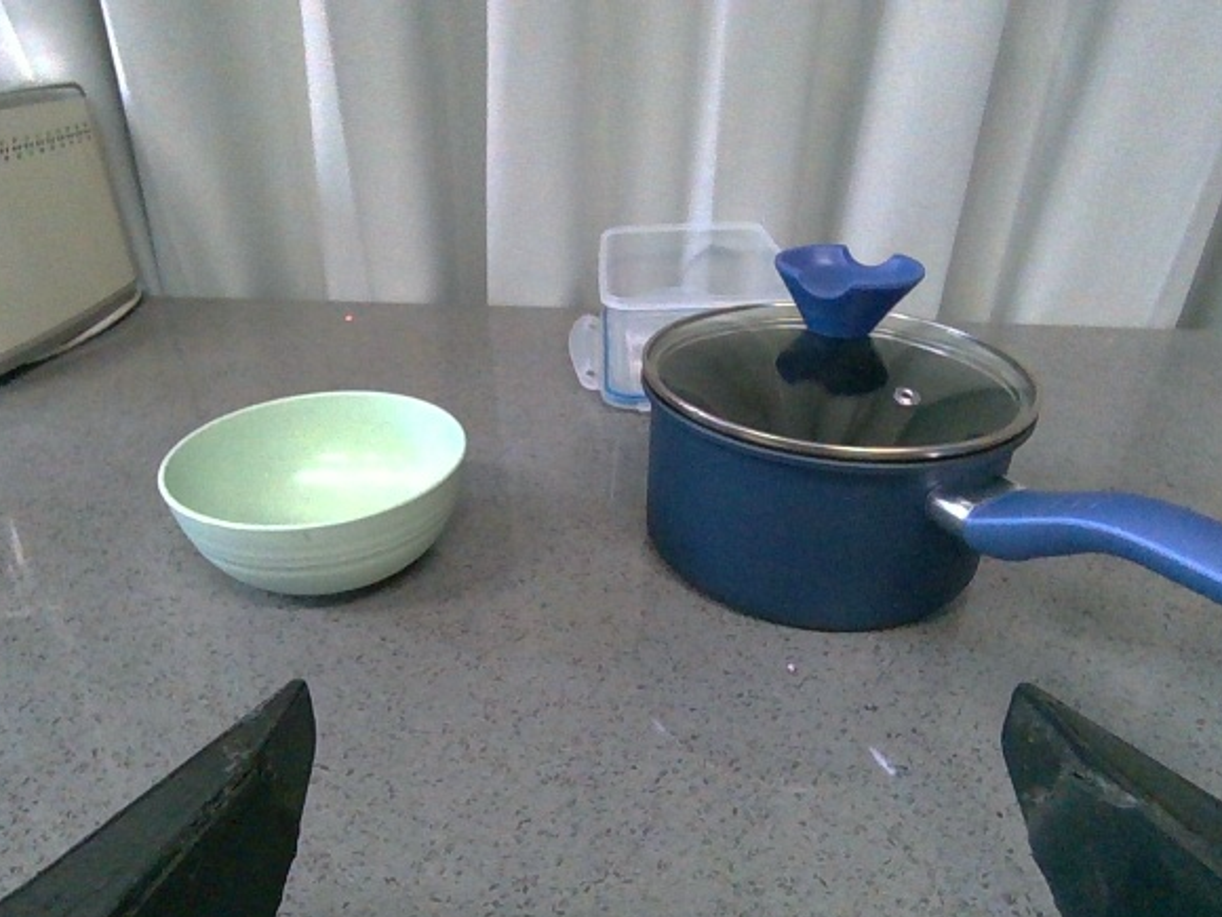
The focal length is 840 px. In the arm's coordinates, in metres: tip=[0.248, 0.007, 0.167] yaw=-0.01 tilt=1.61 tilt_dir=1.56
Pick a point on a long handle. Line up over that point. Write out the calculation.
Long handle: at (1111, 538)
Going straight down, the gripper lands: below the image
Error right in the image ~ 0.156 m
Error up in the image ~ 0.147 m
Image right, in the arm's axes = (cos(yaw), sin(yaw)) = (cos(-0.01), sin(-0.01)) = (1.000, -0.010)
Image up, in the arm's axes = (-sin(yaw), cos(yaw)) = (0.010, 1.000)
Move = error right * image right + error up * image up = 0.156 * (1.000, -0.010) + 0.147 * (0.010, 1.000) = (0.157, 0.145) m
Target = tip + move = (0.248, 0.007) + (0.157, 0.145) = (0.405, 0.152) m
Length of the move = sqrt(0.157**2 + 0.145**2) = 0.214 m
Lined up before the move (within 0.02 m)? 0.214 >= 0.02, so no
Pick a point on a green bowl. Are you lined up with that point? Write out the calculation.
Green bowl: at (314, 492)
Going straight down, the gripper lands: below the image
Error right in the image ~ -0.146 m
Error up in the image ~ 0.308 m
Image right, in the arm's axes = (cos(yaw), sin(yaw)) = (cos(-0.01), sin(-0.01)) = (1.000, -0.010)
Image up, in the arm's axes = (-sin(yaw), cos(yaw)) = (0.010, 1.000)
Move = error right * image right + error up * image up = -0.146 * (1.000, -0.010) + 0.308 * (0.010, 1.000) = (-0.143, 0.309) m
Target = tip + move = (0.248, 0.007) + (-0.143, 0.309) = (0.105, 0.316) m
Length of the move = sqrt((-0.143)**2 + 0.309**2) = 0.340 m
Lined up (within 0.02 m)? 0.340 >= 0.02, so no
